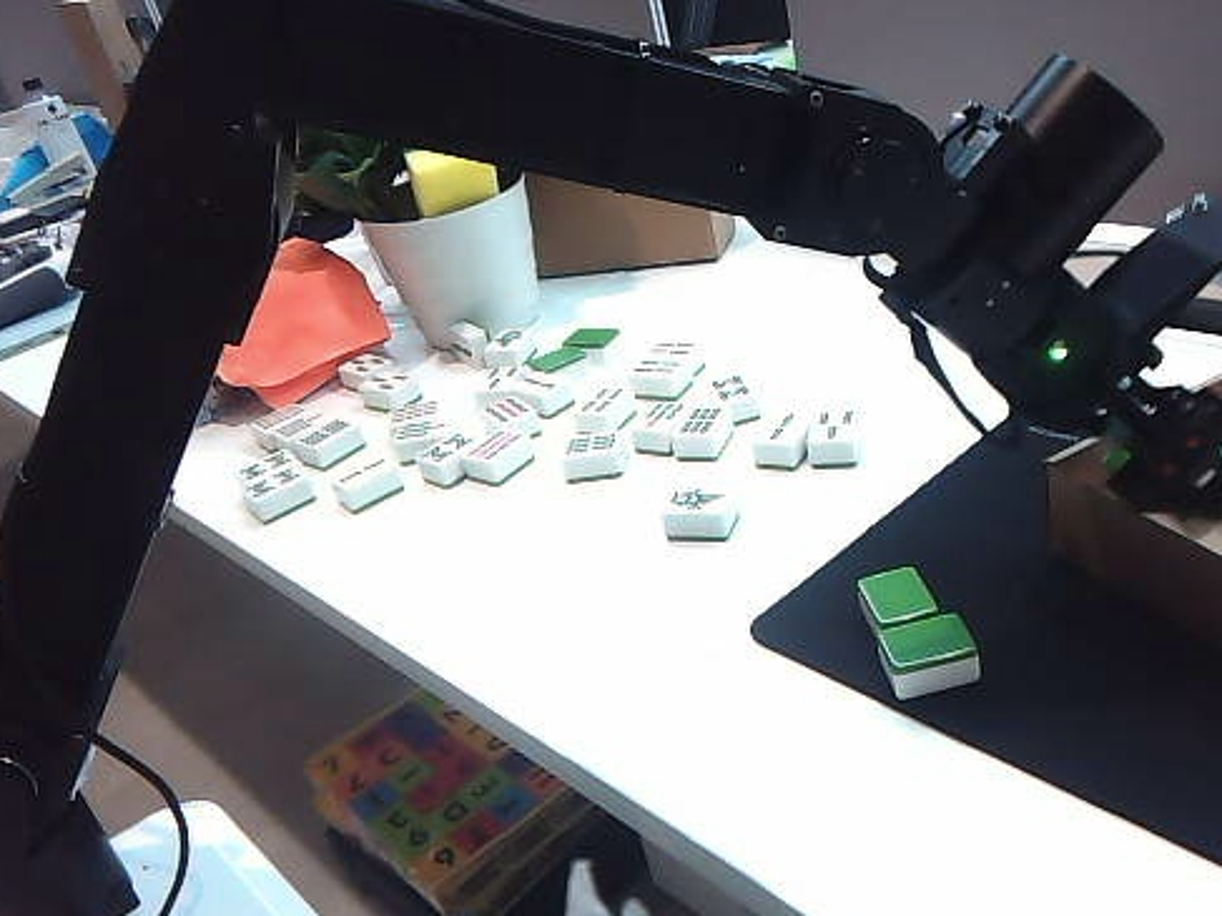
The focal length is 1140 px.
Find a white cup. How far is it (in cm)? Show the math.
Location: (457, 267)
Opposite edges: (394, 286), (532, 248)
Size in pixels = sqrt((532 - 394)^2 + (286 - 248)^2) = 143 px
Real size: about 13.3 cm
Distance = focal length * real size / size in pixels = 1140 * 13.3 / 143 = 106.0 cm
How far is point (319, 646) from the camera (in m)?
2.024
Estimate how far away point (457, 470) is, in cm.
85.8
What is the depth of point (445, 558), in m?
0.777
